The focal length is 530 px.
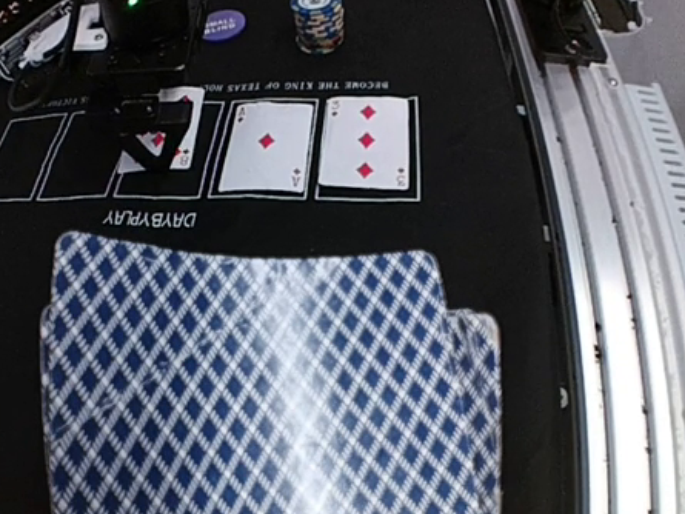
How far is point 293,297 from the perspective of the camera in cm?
7.4

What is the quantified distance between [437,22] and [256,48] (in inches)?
6.46

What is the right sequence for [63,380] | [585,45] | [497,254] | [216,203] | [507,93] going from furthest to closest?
[585,45]
[507,93]
[216,203]
[497,254]
[63,380]

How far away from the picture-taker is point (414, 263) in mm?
83

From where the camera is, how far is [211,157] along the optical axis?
14.91 inches

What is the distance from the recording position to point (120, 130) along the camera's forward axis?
30.1 cm

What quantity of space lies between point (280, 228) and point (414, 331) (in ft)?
0.904

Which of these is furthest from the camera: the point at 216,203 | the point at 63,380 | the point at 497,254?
the point at 216,203

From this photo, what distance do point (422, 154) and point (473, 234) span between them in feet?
0.241

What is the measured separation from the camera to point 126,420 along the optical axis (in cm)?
5.9

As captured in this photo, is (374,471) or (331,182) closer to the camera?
(374,471)

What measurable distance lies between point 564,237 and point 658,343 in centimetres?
9.5

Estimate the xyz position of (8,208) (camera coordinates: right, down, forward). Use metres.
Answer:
(-0.276, -0.042, 0.374)

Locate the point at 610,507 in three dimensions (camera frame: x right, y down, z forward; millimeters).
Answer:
(156, 142, 252)

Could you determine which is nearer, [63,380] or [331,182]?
[63,380]

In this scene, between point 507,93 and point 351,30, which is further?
point 351,30

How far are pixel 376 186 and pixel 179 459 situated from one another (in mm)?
308

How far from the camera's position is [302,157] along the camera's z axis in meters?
0.370

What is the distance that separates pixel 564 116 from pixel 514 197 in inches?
4.13

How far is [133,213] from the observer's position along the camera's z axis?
0.361 metres

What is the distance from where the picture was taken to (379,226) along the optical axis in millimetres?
342

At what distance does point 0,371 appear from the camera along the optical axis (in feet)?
1.007

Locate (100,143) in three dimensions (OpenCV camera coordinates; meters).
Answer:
(-0.199, -0.095, 0.397)
